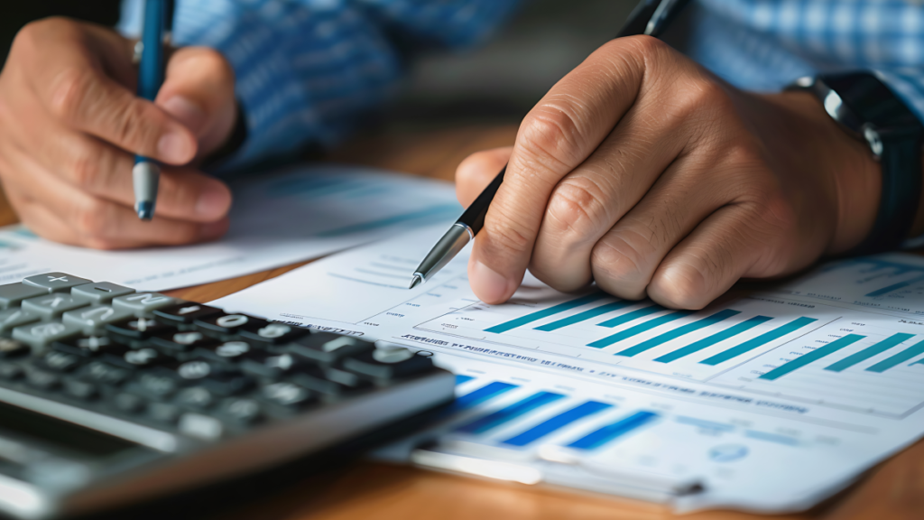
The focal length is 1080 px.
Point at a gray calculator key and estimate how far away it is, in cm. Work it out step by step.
Position in the image: (94, 318)
Edges: (61, 320), (133, 314)
Size in pixels = √((133 − 61)² + (320 − 314)²) = 72 px
Actual size ≈ 1.7 cm
Depth = focal length × actual size ÷ size in pixels = 1080 × 1.7 ÷ 72 = 25.5 cm
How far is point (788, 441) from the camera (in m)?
0.231
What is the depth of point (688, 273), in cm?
30.3
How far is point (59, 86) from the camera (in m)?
0.365
